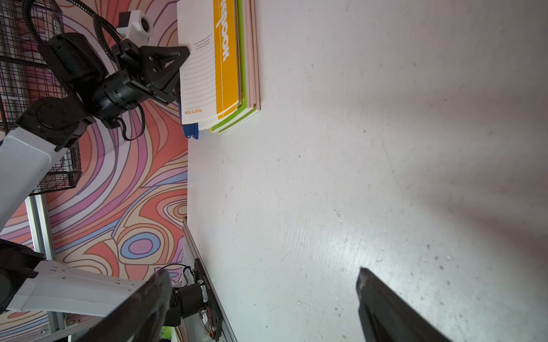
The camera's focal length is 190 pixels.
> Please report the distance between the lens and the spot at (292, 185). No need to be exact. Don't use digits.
twenty-two centimetres
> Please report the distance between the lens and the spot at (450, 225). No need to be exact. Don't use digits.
eleven centimetres
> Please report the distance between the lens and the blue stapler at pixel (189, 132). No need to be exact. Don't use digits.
fifty-one centimetres
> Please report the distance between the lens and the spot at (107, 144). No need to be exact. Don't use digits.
fifty-six centimetres
